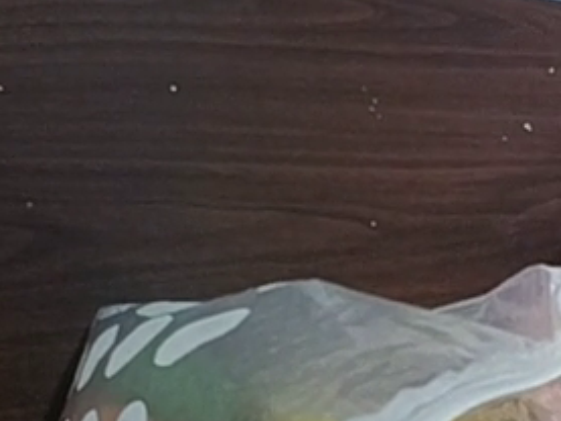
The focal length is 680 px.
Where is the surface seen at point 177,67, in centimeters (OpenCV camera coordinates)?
(-6.9, -9.4, 44.2)

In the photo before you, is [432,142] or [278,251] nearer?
[278,251]

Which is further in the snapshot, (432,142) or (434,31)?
(434,31)

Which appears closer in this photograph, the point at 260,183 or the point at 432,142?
the point at 260,183

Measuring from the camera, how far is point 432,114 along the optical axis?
49.2 cm

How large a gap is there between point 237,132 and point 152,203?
0.077 m

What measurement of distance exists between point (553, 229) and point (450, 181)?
90 millimetres

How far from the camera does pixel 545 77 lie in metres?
0.559

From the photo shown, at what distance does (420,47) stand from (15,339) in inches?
14.57

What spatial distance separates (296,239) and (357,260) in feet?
0.130

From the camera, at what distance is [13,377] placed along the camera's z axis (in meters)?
0.321

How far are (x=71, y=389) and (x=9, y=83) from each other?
0.667 feet

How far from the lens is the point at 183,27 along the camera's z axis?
0.460 m

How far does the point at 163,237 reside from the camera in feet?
1.254

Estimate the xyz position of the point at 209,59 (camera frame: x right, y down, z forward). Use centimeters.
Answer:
(-4.8, -10.2, 45.3)

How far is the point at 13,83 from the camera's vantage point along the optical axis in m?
0.399

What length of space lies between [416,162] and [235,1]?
17.8cm

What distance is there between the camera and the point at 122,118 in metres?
0.411

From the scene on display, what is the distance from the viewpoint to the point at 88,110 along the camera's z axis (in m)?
0.407

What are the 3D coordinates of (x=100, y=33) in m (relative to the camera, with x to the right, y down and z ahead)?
(-0.122, -0.119, 0.438)

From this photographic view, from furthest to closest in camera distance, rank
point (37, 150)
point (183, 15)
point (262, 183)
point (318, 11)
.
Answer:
point (318, 11), point (183, 15), point (262, 183), point (37, 150)

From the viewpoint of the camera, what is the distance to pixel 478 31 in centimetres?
55.9

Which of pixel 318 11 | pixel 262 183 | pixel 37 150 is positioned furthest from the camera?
pixel 318 11
